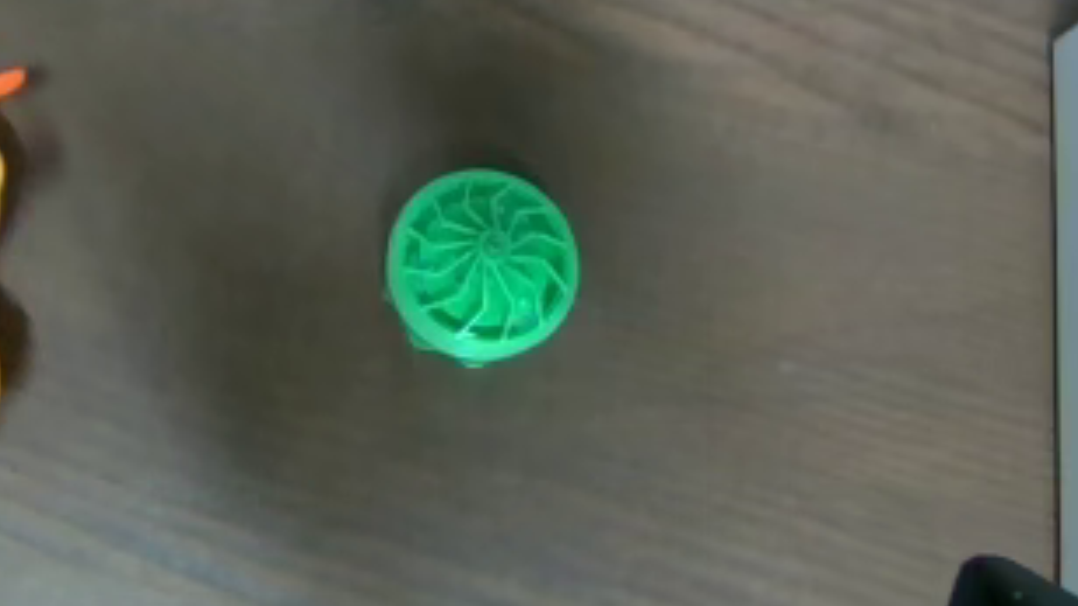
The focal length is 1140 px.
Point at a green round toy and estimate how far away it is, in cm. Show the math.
Location: (484, 260)
Endpoints: (481, 169), (481, 362)
Size in the image = 362 - 169 = 193 px
Actual size ≈ 5.2 cm
Depth = focal length * actual size / size in the image = 1140 * 5.2 / 193 = 30.7 cm
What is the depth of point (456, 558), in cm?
30.3
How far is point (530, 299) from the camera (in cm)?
29.9
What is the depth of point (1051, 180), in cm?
35.7
